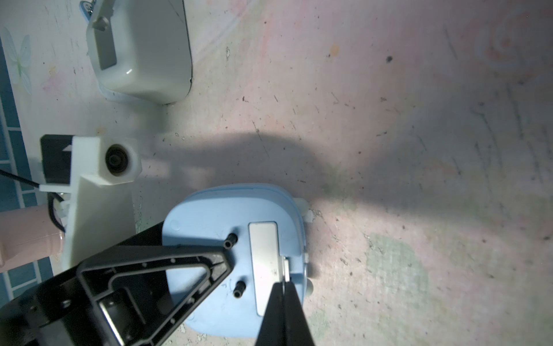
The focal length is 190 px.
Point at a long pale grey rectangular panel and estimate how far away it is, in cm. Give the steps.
Location: (263, 255)
Opposite edges: (252, 269), (283, 266)
Size in the image = sqrt((283 - 252)^2 + (269 - 266)^2) = 31 px
True size: about 1.9 cm
Depth = focal length * true size / size in the image = 190 * 1.9 / 31 = 11.6 cm
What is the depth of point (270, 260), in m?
0.12
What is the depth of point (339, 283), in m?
0.14
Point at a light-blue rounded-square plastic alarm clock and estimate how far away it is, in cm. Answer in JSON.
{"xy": [206, 227], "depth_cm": 12.1}
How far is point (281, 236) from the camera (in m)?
0.11
